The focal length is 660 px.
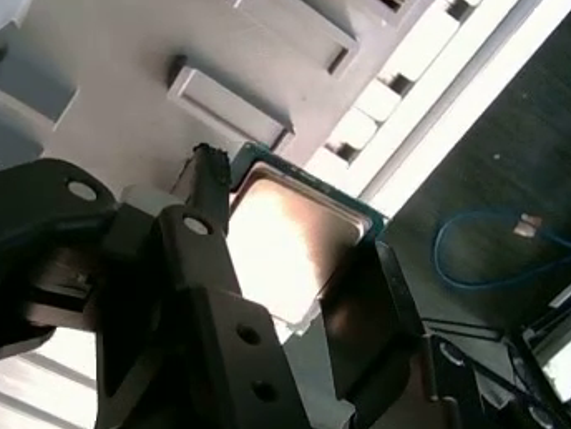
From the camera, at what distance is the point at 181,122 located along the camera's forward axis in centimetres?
30.6

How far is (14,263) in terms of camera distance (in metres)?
0.095

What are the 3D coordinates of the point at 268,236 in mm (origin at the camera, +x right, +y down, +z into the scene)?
(-4, 5, 150)

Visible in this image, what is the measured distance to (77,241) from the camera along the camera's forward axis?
0.342 feet

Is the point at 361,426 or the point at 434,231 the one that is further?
the point at 434,231

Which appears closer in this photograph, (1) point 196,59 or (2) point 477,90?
(1) point 196,59

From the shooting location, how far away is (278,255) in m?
0.152

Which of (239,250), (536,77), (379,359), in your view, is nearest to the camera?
(379,359)

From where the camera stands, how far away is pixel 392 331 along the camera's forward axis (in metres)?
0.129

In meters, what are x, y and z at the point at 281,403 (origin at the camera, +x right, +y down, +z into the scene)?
(-0.001, 0.024, 0.081)

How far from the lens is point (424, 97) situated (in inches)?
12.55

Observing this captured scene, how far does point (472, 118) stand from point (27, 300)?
26.4cm

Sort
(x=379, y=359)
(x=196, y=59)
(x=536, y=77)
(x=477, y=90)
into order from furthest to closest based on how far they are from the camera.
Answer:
(x=536, y=77) → (x=477, y=90) → (x=196, y=59) → (x=379, y=359)

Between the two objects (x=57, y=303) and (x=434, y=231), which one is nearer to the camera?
(x=57, y=303)

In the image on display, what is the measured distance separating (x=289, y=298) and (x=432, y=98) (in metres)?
0.190

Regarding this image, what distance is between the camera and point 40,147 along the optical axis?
305 mm

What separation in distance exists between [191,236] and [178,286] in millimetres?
15

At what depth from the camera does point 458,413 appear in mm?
101

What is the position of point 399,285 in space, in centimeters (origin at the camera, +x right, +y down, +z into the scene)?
(2.4, 1.5, 14.0)

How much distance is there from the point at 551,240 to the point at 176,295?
141.6 centimetres

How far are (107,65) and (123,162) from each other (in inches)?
1.81

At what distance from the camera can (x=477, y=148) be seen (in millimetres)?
1276

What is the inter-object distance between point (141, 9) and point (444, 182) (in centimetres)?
108.6
